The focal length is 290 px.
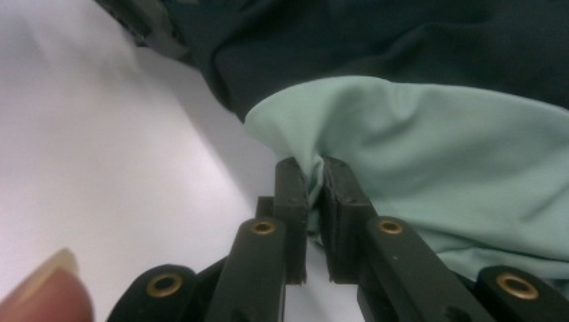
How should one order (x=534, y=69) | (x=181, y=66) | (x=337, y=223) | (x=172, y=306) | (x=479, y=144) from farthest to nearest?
(x=181, y=66) > (x=534, y=69) > (x=479, y=144) > (x=337, y=223) > (x=172, y=306)

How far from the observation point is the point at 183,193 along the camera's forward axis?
0.472ft

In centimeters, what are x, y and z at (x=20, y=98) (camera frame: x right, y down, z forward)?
(-15.2, -3.6, 16.7)

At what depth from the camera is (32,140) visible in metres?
0.156

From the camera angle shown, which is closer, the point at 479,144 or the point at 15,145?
the point at 479,144

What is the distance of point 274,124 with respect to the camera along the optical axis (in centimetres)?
10.5

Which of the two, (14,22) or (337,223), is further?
(14,22)

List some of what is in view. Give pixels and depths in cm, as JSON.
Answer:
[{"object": "mint-green fabric", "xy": [435, 148], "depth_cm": 10.1}, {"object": "black cloth", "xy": [376, 40], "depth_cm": 16.2}]

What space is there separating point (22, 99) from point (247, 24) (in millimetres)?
138

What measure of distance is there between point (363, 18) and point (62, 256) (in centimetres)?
19.5

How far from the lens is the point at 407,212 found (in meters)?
0.110

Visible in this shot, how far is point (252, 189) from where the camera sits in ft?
0.480

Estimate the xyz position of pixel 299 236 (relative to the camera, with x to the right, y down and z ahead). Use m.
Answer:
(0.004, 0.020, 0.075)

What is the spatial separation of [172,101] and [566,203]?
7.25 inches

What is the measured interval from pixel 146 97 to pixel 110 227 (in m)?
0.076

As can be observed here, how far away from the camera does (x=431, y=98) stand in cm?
9.8

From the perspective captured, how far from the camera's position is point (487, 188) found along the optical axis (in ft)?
0.345

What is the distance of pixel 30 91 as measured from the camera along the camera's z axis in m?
0.170
